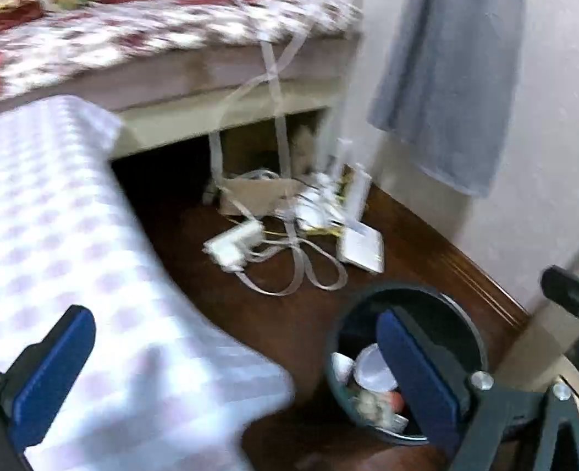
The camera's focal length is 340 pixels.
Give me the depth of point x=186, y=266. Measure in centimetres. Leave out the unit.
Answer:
74.6
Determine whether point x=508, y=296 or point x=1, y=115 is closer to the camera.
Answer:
point x=1, y=115
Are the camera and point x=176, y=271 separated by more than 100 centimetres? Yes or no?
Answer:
No
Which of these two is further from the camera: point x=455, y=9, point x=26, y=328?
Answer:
point x=455, y=9
